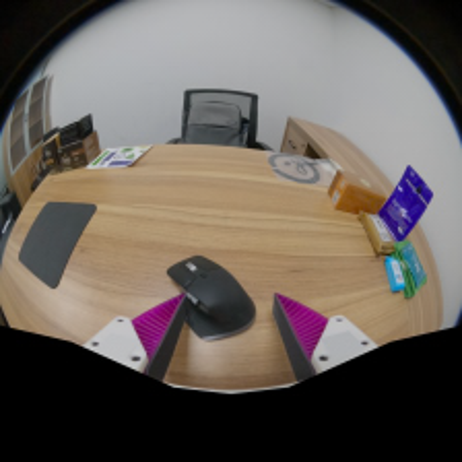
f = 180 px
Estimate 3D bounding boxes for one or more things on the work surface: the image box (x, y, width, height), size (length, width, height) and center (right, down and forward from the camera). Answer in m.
- black computer mouse: [167, 256, 89, 84], [0.107, 0.074, 0.045], [-0.023, 0.075, 0.203] m

